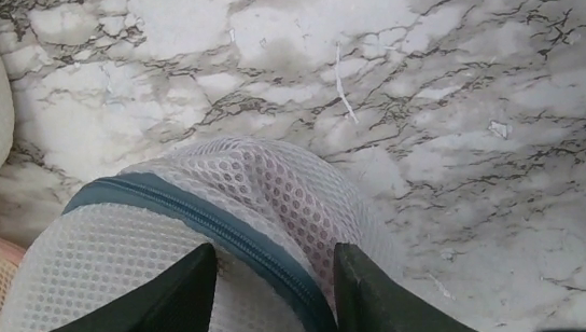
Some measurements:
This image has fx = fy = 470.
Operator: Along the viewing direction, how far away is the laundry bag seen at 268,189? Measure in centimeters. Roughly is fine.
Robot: 16cm.
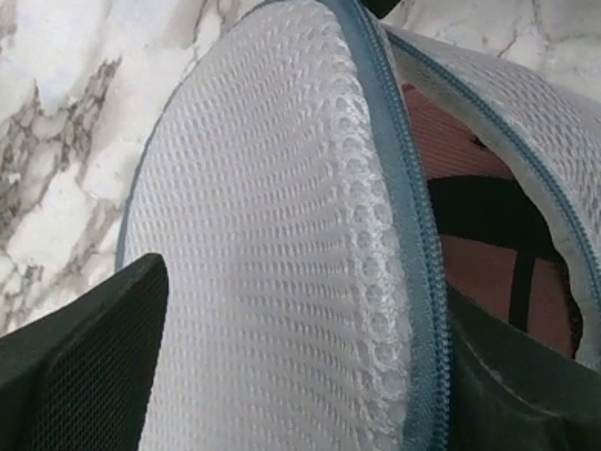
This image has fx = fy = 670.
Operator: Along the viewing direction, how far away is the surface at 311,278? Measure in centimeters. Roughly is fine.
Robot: 12cm.
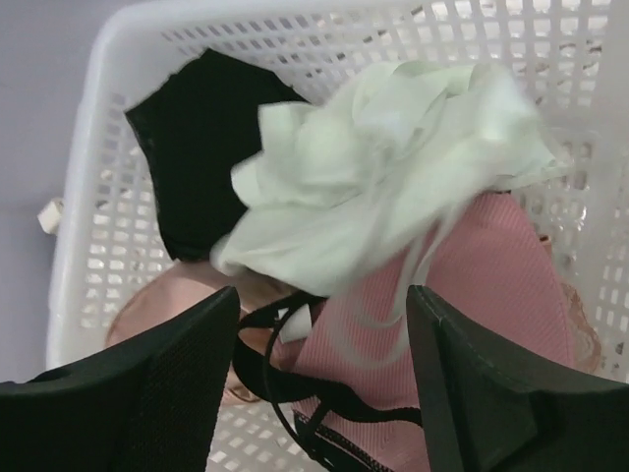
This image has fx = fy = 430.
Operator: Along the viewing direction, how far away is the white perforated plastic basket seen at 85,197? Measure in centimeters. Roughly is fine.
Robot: 30cm.
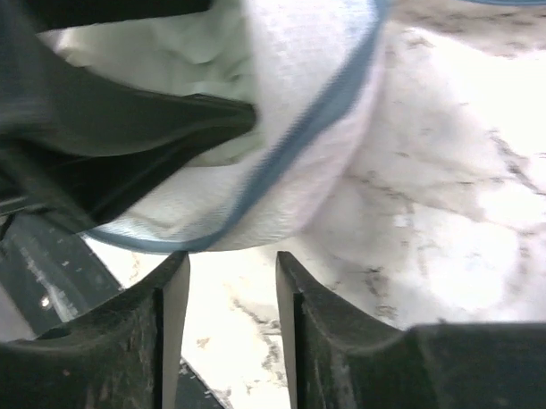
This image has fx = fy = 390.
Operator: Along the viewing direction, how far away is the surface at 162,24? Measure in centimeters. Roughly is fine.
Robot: 17cm.
